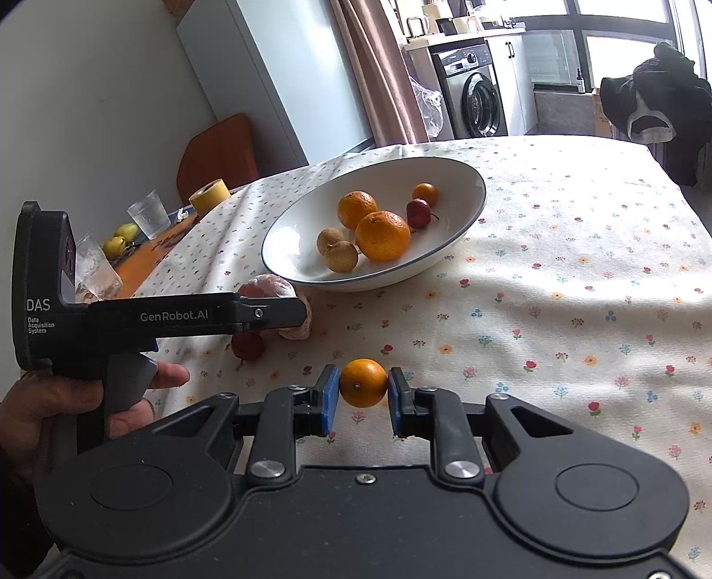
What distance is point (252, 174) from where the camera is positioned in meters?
1.077

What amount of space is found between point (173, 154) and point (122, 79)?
0.451 meters

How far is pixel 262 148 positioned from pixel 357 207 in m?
1.046

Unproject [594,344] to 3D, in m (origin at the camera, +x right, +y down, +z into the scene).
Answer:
(0.134, 0.030, 0.159)

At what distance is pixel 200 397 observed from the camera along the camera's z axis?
23.3cm

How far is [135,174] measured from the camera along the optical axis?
3.548 ft

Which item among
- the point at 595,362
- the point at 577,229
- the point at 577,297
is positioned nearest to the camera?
the point at 595,362

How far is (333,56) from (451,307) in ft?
3.854

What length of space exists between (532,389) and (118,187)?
1.505 metres

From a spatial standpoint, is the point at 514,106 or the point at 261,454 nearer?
the point at 261,454

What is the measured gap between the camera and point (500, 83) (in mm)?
1699

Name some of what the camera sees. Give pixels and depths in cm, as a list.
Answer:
- small orange kumquat (363, 383): 12.2 cm
- segment (267, 285): 22.8 cm

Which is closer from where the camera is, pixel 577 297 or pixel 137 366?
pixel 137 366

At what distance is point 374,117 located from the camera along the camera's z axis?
1165 millimetres

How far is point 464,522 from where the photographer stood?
4.2 centimetres

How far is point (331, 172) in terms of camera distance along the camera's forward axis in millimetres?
525

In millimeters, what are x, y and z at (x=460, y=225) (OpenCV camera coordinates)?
(75, -54, 251)

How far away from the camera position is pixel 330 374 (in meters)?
0.120
